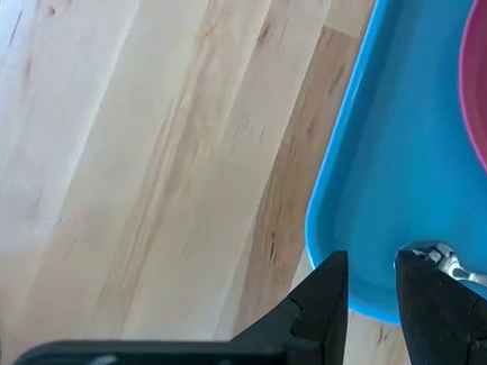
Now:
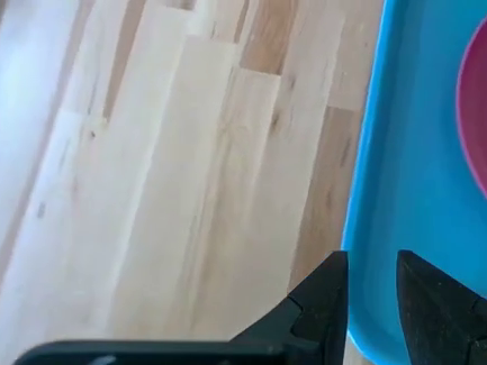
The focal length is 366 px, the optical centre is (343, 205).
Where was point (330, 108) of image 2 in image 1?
[326, 28]
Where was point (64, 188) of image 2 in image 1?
[14, 67]
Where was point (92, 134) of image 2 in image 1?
[52, 9]
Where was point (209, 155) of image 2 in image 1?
[187, 58]
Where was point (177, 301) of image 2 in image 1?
[136, 210]
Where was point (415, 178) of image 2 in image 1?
[405, 119]
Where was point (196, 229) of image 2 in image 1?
[164, 137]
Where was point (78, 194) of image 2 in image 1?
[31, 77]
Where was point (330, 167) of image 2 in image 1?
[317, 93]
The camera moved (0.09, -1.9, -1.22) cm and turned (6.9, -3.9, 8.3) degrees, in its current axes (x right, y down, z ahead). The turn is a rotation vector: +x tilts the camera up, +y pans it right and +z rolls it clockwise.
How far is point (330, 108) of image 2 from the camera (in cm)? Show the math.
In image 1: (326, 28)
Lens distortion: small
Without the rotation = (326, 28) rotated by (-6.9, 3.9, -8.3) degrees = (330, 82)
Shift in y = 82 - 108 = -26 px
Pixels from centre = 82 - 205 = -123 px
Depth = (focal length * move down - pixels from centre * move ahead) / shift = (366 * (-1.9) - (-123) * (-1.22)) / (-26) = (-695.4 - 150.06) / (-26) = -845.46 / (-26) = 32.5 cm
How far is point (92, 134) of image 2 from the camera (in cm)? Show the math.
In image 1: (52, 9)
Lens distortion: small
Without the rotation = (52, 9) rotated by (-6.9, 3.9, -8.3) degrees = (83, 108)
Shift in y = 108 - 134 = -26 px
Pixels from centre = 108 - 205 = -97 px
Depth = (focal length * move down - pixels from centre * move ahead) / shift = (366 * (-1.9) - (-97) * (-1.22)) / (-26) = (-695.4 - 118.34) / (-26) = -813.74 / (-26) = 31.3 cm
